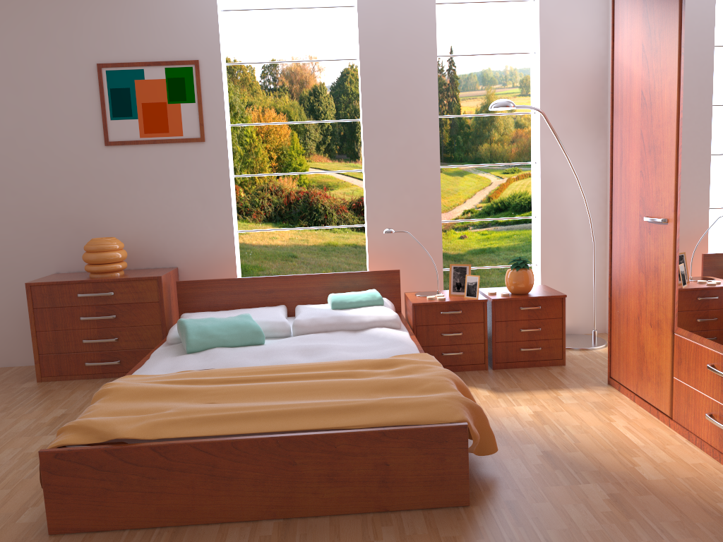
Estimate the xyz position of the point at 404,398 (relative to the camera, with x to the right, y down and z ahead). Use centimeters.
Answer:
(16, 47, 229)

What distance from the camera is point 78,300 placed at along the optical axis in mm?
3801

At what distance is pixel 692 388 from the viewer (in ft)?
8.42

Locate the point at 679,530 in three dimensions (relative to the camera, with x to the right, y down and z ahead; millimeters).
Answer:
(997, 813, 1962)

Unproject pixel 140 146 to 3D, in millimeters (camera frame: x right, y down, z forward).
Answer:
(-1441, -814, 4088)

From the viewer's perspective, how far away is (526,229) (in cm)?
611

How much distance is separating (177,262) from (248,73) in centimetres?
259

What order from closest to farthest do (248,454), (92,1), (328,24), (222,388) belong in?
(248,454)
(222,388)
(92,1)
(328,24)

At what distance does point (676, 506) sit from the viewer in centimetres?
210

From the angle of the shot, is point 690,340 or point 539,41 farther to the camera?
point 539,41

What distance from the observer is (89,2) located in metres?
3.95

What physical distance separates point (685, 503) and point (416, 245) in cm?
247

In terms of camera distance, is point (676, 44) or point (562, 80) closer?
point (676, 44)

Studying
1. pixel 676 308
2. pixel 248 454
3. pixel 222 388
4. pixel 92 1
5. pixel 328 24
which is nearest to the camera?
pixel 248 454

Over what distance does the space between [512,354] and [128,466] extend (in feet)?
7.61

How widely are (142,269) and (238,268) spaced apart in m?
0.63

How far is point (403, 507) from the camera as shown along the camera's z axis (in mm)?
2148

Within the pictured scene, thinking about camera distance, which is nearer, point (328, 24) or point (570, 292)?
point (570, 292)

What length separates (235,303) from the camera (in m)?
4.01

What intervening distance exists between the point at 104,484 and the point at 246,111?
180 inches

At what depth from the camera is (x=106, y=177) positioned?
4.10 metres

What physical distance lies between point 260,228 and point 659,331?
4.21 metres

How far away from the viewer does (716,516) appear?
203 cm
